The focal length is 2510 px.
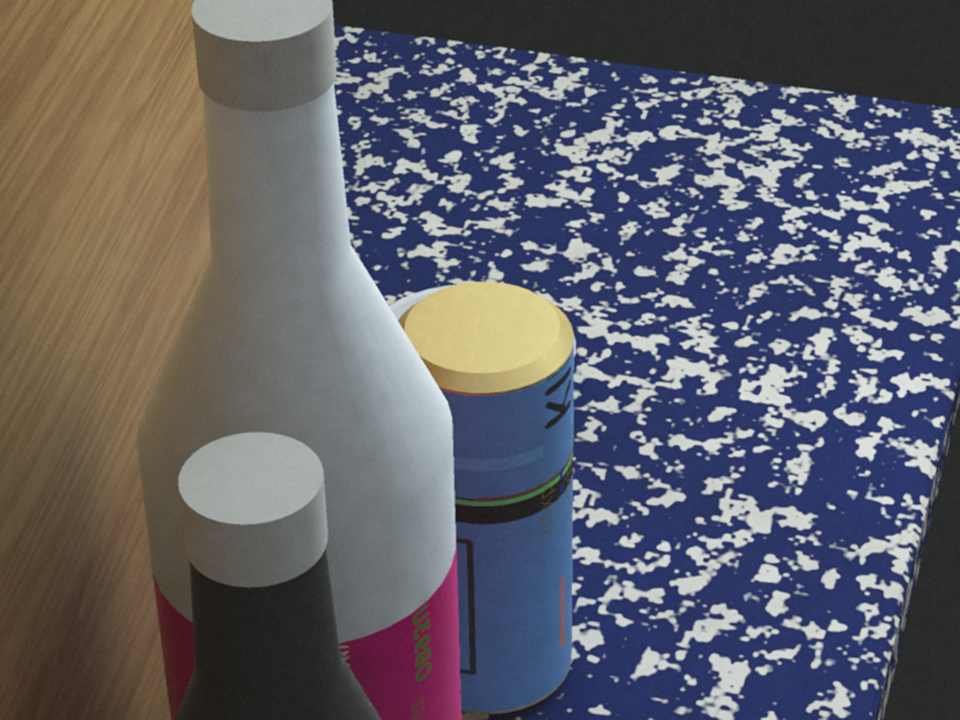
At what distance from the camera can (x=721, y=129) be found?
41.92 inches

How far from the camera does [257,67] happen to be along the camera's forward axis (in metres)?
0.527

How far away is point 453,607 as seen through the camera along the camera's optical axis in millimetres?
627

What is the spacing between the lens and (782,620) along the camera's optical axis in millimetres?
820

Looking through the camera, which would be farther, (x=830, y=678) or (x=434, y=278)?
(x=434, y=278)

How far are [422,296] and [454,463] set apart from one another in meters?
0.225

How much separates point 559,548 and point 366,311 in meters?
0.201

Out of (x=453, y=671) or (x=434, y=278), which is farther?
(x=434, y=278)

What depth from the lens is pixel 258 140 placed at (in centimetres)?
53.8

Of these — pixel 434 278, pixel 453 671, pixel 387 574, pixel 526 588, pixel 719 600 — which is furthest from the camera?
pixel 434 278

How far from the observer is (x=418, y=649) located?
613 millimetres

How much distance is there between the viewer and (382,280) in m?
0.979

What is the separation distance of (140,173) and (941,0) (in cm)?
185.1

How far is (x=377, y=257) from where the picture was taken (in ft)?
3.254

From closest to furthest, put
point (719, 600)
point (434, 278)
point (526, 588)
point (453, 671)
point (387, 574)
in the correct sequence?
point (387, 574) → point (453, 671) → point (526, 588) → point (719, 600) → point (434, 278)

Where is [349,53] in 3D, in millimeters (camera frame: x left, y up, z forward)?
(58, 137, 1122)

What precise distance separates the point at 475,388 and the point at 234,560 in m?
0.203

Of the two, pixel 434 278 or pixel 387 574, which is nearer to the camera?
pixel 387 574

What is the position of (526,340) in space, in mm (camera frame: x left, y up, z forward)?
(-13, 6, 719)

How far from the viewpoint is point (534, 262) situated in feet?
3.239

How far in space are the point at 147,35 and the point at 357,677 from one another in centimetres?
17.5

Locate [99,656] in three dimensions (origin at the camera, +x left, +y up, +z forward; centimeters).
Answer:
(10.0, -7.8, 65.6)

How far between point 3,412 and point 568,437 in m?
0.218
